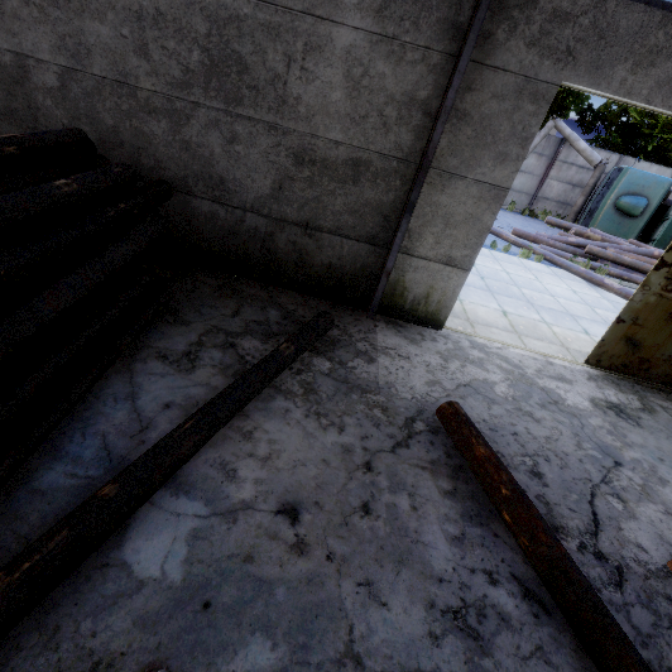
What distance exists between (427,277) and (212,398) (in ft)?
13.9

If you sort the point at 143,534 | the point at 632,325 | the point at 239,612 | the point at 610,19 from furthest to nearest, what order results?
the point at 632,325 > the point at 610,19 > the point at 143,534 > the point at 239,612

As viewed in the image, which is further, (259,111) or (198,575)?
(259,111)

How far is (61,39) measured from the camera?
208 inches

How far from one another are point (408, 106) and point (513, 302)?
5871mm

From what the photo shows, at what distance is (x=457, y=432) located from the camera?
472 cm

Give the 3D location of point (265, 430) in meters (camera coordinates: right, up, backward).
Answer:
(-0.75, -0.99, -4.25)

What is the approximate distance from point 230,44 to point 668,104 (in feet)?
18.8

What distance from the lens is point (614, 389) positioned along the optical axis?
7225 millimetres

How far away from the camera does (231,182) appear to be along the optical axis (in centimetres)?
617

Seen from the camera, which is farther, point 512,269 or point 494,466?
point 512,269

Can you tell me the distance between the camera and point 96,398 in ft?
13.0

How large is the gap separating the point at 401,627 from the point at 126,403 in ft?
10.3

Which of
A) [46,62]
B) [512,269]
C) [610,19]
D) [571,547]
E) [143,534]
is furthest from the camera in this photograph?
[512,269]

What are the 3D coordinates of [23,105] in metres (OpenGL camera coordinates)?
(-4.72, 3.48, -5.74)

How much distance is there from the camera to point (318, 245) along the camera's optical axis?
662 centimetres

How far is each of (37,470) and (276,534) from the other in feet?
6.65

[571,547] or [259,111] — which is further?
[259,111]

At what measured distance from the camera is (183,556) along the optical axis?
9.81ft

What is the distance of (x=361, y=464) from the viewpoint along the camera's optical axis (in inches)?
167

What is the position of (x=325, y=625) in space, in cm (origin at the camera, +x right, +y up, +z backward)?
(-9, -205, -290)

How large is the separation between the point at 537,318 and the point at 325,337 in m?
5.72

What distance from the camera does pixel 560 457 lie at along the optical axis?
17.2 ft
